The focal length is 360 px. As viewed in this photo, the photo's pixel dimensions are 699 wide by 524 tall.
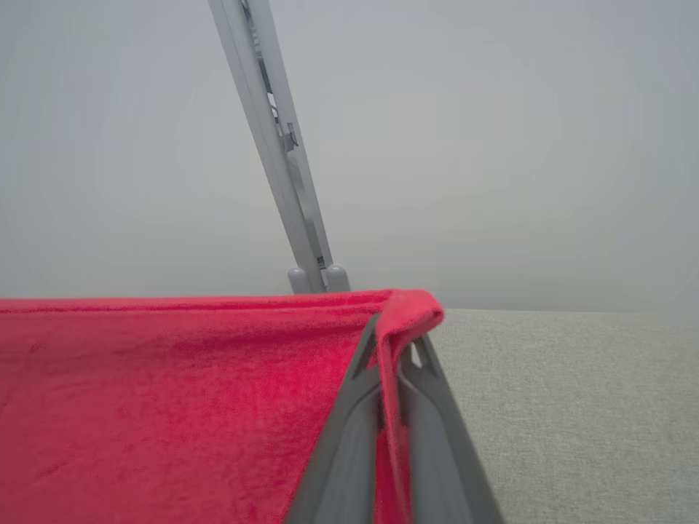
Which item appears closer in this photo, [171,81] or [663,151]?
[663,151]

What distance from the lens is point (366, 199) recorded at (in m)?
0.49

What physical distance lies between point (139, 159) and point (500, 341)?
1.702 feet

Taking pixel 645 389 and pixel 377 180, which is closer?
pixel 645 389

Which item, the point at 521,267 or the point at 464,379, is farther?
the point at 521,267

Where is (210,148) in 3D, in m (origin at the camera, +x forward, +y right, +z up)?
(0.499, -0.180, 0.147)

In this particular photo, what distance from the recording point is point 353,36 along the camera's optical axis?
39.5cm

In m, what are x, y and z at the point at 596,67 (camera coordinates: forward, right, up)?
(0.347, 0.248, 0.198)

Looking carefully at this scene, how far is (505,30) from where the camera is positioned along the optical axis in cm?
35.7

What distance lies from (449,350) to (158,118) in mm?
454

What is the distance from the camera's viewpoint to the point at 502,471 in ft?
0.74

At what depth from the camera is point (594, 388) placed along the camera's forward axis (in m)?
0.27

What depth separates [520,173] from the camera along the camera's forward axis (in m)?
0.42

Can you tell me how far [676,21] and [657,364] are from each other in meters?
0.32

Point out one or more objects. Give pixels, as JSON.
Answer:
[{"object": "red cloth", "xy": [142, 393]}]

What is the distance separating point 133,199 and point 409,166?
15.92 inches

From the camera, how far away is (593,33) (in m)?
0.33

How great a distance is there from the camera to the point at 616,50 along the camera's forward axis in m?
0.33
